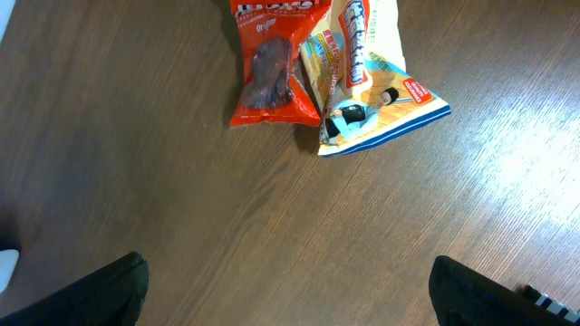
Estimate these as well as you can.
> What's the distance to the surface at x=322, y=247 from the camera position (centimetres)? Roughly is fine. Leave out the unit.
37
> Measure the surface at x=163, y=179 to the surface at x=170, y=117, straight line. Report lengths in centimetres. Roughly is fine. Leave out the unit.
8
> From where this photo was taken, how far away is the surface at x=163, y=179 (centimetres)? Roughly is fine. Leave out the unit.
39
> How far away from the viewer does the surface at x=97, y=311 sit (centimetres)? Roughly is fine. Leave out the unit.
7
